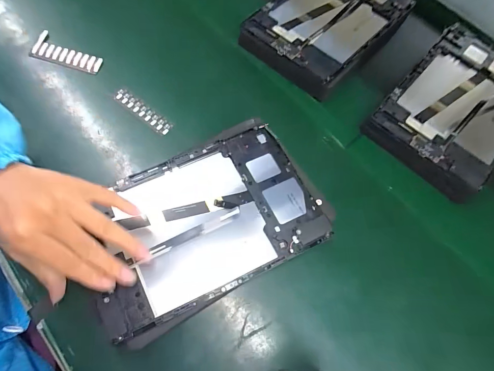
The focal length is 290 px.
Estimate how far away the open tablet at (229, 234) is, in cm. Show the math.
Opposite edges: (100, 317), (317, 190)
Real size ≈ 25.9 cm
Apparent size = √((317 − 100)² + (317 − 190)²) = 251 px
Depth = focal length × real size ÷ apparent size = 290 × 25.9 ÷ 251 = 29.9 cm
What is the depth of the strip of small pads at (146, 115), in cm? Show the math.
Opposite edges: (117, 91), (168, 132)
Real size ≈ 8.3 cm
Apparent size = √((168 − 117)² + (132 − 91)²) = 65 px
Depth = focal length × real size ÷ apparent size = 290 × 8.3 ÷ 65 = 37.0 cm
